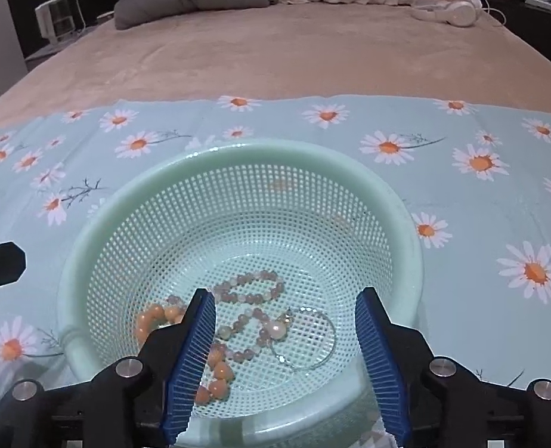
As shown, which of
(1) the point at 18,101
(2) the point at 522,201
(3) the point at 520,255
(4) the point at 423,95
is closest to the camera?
(3) the point at 520,255

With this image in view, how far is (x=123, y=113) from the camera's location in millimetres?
505

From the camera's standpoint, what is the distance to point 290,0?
1077 mm

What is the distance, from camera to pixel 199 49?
725 mm

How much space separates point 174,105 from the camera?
1.655 feet

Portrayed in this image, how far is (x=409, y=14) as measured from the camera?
89.8 cm

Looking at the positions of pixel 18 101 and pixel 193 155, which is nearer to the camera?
pixel 193 155

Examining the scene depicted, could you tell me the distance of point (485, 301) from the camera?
0.752ft

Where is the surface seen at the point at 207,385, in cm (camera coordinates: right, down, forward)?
(-4.3, 10.1, 21.1)

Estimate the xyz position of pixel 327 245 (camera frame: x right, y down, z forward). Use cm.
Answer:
(3.9, 1.6, 27.5)

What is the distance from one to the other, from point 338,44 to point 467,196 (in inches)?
19.46

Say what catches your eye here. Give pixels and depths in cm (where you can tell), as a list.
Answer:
- daisy cloth (550, 227): 26.6 cm
- mint green mesh basket (245, 158)
- orange bead bracelet (153, 320)
- pale pink-grey bead bracelet (251, 287)
- pink bed (281, 54): 64.0 cm
- pearl (277, 329): 23.6 cm

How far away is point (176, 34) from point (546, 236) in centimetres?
97.4

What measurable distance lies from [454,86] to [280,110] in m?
0.279

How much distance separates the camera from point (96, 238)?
220mm

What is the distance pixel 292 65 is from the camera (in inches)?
23.23

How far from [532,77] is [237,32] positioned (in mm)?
675
